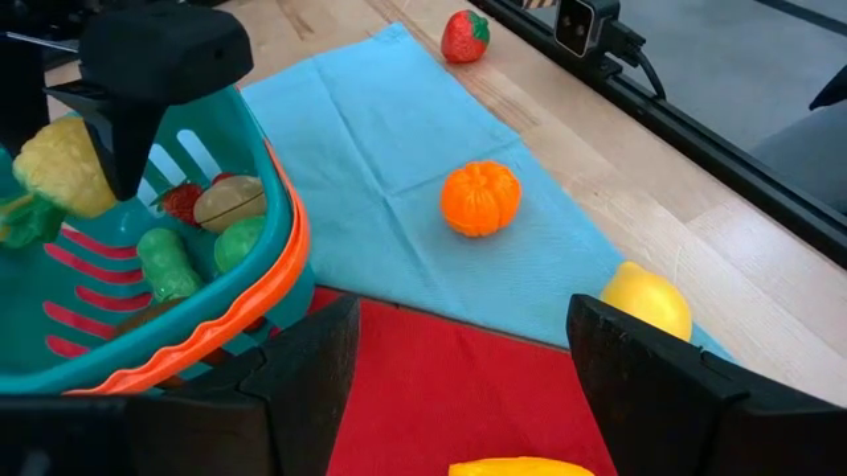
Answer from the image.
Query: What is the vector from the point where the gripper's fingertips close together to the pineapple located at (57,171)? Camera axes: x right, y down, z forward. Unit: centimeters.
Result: -19.9, -5.6, 10.7
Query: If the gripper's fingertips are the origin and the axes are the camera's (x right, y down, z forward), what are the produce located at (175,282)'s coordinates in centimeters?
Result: -17.4, 0.6, 16.7
